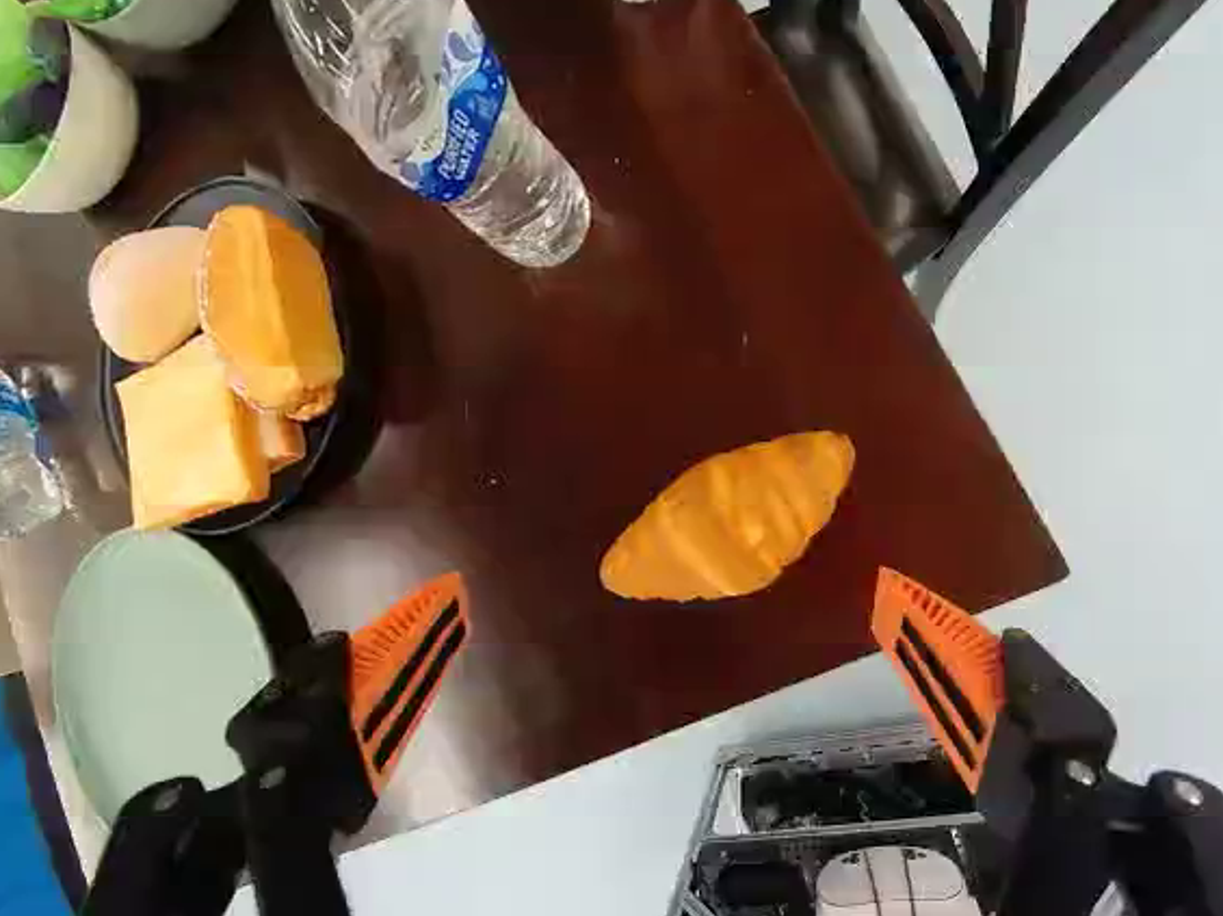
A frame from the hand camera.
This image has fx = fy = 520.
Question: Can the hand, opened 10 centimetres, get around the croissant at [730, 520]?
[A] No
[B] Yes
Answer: [B] Yes

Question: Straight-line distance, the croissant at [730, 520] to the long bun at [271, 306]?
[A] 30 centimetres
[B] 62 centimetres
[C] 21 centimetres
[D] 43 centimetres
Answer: [A] 30 centimetres

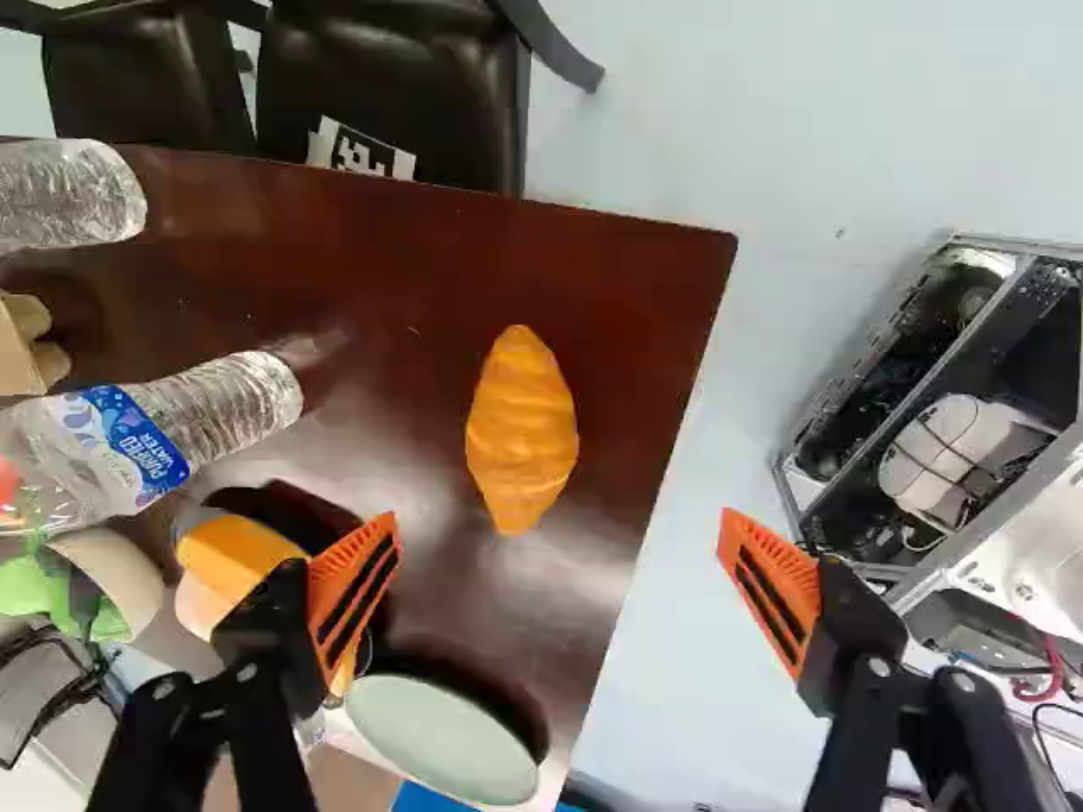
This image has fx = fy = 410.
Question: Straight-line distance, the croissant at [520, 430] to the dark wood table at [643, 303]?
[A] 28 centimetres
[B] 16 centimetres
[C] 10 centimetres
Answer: [C] 10 centimetres

